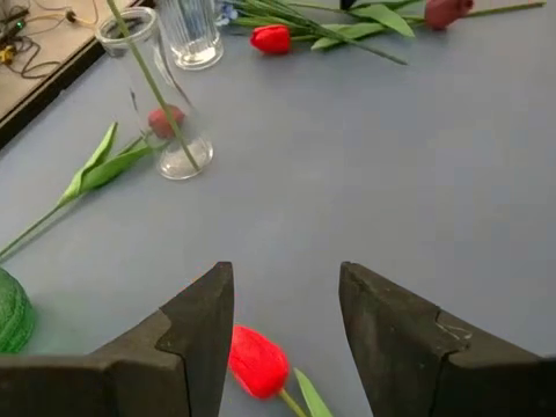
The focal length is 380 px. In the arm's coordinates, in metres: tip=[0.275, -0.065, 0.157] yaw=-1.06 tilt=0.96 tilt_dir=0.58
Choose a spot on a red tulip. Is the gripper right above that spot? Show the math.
Red tulip: at (253, 359)
Spot straight below the gripper: (297, 382)
Offset right in the picture ≈ -0.026 m
Offset up in the picture ≈ 0.011 m
Picture right, in the arm's axes = (cos(yaw), sin(yaw)) = (cos(-1.06), sin(-1.06)) = (0.489, -0.872)
Picture up, in the arm's axes = (-sin(yaw), cos(yaw)) = (0.872, 0.489)
Move = offset right × picture right + offset up × picture up = -0.026 × (0.489, -0.872) + 0.011 × (0.872, 0.489) = (-0.003, 0.028) m
Target = tip + move = (0.275, -0.065) + (-0.003, 0.028) = (0.272, -0.037) m
Distance to move = √((-0.003)² + 0.028²) = 0.028 m
Lined up (within 0.02 m)? 0.028 ≥ 0.02, so no
